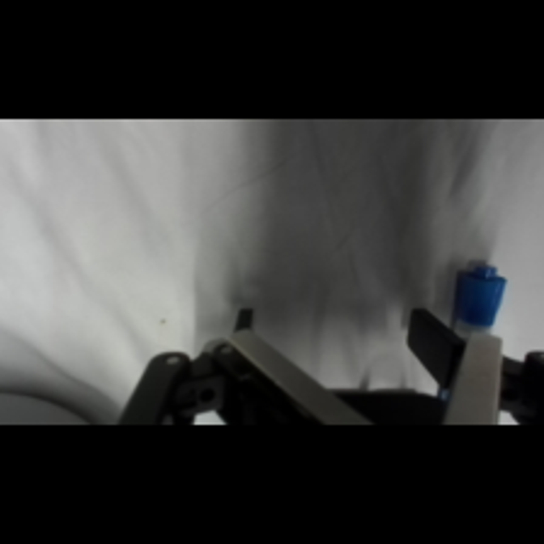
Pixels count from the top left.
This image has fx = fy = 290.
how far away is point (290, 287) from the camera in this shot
15.4 cm
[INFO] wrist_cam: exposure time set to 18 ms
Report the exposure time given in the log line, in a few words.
18 ms
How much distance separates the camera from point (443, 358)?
11.5 cm
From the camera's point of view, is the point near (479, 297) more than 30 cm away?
no
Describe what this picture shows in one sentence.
A robot gripper with two open jaws is above a wrinkled white cloth-like surface, with a small blue-topped object near the right jaw.
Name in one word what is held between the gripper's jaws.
Nothing
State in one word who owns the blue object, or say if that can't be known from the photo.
Unknown
